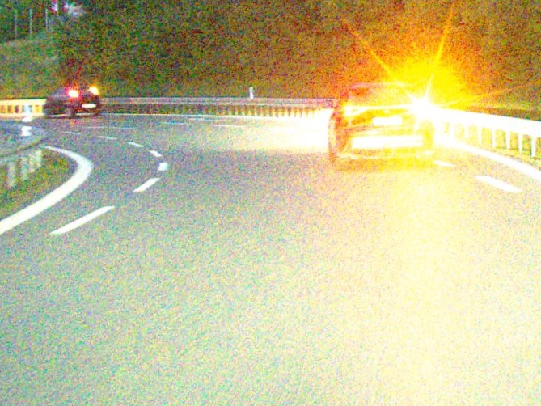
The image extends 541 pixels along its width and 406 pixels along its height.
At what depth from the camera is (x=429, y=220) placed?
15.3 m

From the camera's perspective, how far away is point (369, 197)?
18.7 m

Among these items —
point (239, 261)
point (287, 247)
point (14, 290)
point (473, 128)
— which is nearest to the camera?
point (14, 290)

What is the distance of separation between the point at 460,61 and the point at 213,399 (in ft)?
132

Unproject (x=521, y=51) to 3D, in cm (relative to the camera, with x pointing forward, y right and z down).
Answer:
(4079, 791, -457)

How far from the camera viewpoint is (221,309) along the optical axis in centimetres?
945

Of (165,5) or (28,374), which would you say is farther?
(165,5)

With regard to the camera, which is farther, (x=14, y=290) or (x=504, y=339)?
(x=14, y=290)

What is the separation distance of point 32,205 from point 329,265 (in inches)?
327

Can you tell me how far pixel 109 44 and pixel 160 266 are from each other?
63.8 meters

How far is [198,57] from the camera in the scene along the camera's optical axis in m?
68.0

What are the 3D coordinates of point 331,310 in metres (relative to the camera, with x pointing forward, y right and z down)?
(9.17, 0.43, 0.71)

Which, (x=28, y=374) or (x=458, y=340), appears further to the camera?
(x=458, y=340)

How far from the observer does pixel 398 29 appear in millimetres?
52128

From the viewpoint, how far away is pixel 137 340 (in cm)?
834

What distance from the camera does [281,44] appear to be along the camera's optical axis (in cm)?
6148

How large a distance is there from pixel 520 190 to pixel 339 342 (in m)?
11.4

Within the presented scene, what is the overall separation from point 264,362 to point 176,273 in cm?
386

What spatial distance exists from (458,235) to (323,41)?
4523 centimetres

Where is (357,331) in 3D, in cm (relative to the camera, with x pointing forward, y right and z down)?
(831, 55, 77)

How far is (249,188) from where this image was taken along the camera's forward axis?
21.0 metres

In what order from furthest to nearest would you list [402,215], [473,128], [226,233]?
[473,128] → [402,215] → [226,233]

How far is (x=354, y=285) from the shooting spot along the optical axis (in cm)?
1036
